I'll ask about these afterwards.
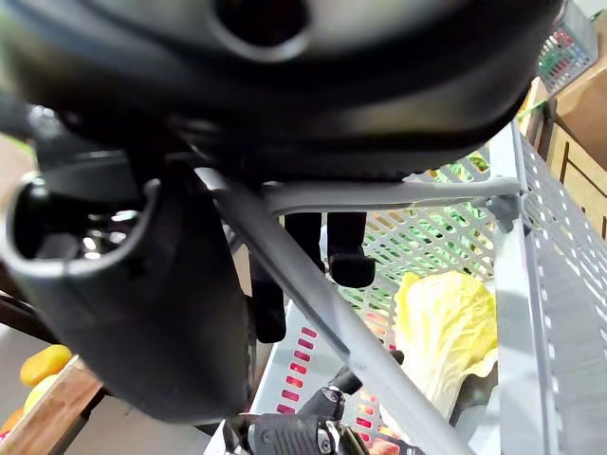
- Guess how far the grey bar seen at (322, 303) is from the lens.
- 7 cm
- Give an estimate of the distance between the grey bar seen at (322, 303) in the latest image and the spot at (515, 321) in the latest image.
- 9 cm
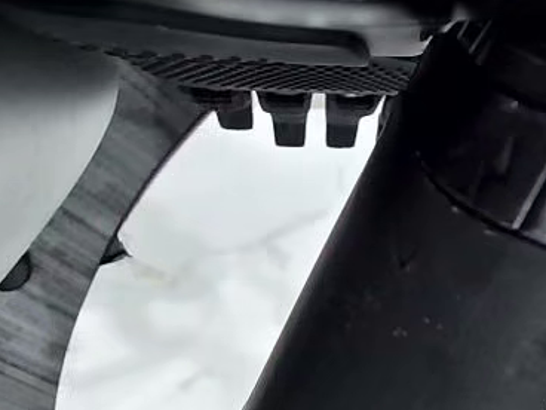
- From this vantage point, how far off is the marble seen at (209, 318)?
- 31 cm
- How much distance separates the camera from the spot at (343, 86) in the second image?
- 8 cm
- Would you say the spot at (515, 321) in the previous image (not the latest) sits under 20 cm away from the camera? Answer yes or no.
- Yes
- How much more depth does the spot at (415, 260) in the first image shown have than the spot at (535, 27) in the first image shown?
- 23 cm
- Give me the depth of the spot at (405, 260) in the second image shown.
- 6 cm
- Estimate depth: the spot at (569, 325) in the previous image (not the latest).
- 12 cm
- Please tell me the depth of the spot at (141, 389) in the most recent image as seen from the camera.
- 32 cm
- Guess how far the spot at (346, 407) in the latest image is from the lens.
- 6 cm
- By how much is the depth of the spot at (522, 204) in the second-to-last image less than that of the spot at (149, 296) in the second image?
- 16 cm
